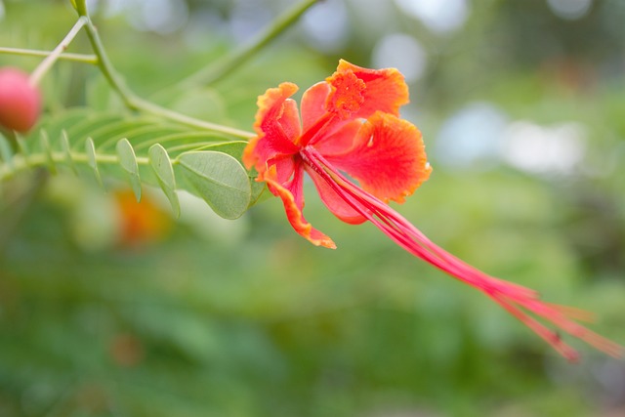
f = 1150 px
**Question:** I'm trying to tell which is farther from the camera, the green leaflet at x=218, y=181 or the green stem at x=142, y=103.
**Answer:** the green stem

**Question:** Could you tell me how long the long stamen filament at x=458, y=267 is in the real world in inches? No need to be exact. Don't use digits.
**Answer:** three inches

